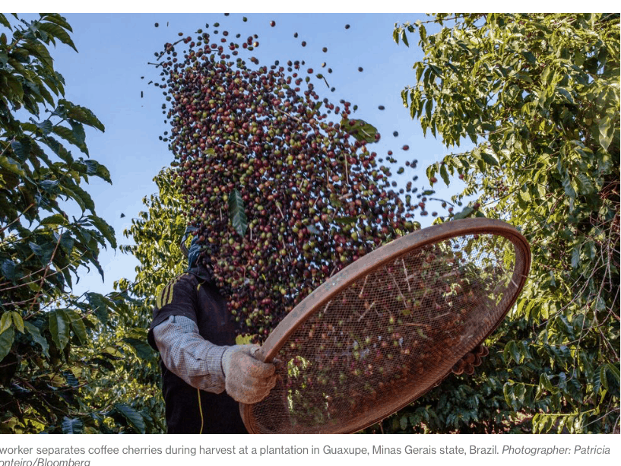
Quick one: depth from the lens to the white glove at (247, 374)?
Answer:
The camera is 181 centimetres from the white glove at (247, 374).
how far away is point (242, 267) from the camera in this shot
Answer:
The depth is 207 centimetres.
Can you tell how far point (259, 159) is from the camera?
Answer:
209 centimetres.
